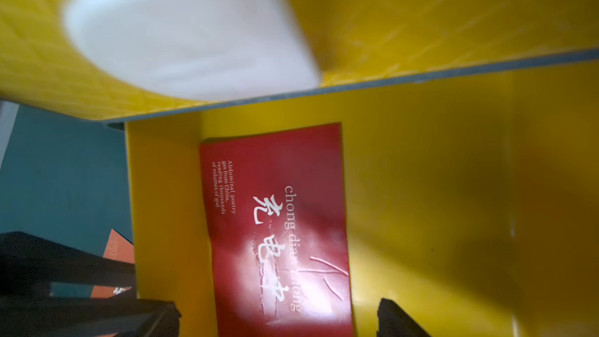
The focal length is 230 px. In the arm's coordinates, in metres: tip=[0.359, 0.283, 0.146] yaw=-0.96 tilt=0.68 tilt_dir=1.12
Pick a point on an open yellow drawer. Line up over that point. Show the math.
Open yellow drawer: pixel (439, 195)
Where the gripper would land: (304, 283)
Offset right in the picture ≈ 0.072 m
Offset up in the picture ≈ 0.049 m
Picture right, in the arm's axes = (cos(yaw), sin(yaw)) = (cos(-0.96), sin(-0.96)) = (0.574, -0.819)
Picture up, in the arm's axes = (-sin(yaw), cos(yaw)) = (0.819, 0.574)
Move = offset right * picture right + offset up * picture up = 0.072 * (0.574, -0.819) + 0.049 * (0.819, 0.574) = (0.081, -0.031) m
New position = tip + move = (0.359, 0.283) + (0.081, -0.031) = (0.440, 0.252) m
Distance to move = sqrt(0.081^2 + (-0.031)^2) = 0.087 m
Lined up before moving (within 0.02 m)? 0.087 >= 0.02, so no
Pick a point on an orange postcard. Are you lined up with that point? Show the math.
Orange postcard: pixel (119, 247)
Where the gripper would land: (304, 283)
Offset right in the picture ≈ -0.285 m
Offset up in the picture ≈ -0.004 m
Picture right, in the arm's axes = (cos(yaw), sin(yaw)) = (cos(-0.96), sin(-0.96)) = (0.574, -0.819)
Picture up, in the arm's axes = (-sin(yaw), cos(yaw)) = (0.819, 0.574)
Move = offset right * picture right + offset up * picture up = -0.285 * (0.574, -0.819) + (-0.004) * (0.819, 0.574) = (-0.167, 0.231) m
New position = tip + move = (0.359, 0.283) + (-0.167, 0.231) = (0.192, 0.514) m
Distance to move = sqrt((-0.167)^2 + 0.231^2) = 0.285 m
Lined up (within 0.02 m)? 0.285 >= 0.02, so no
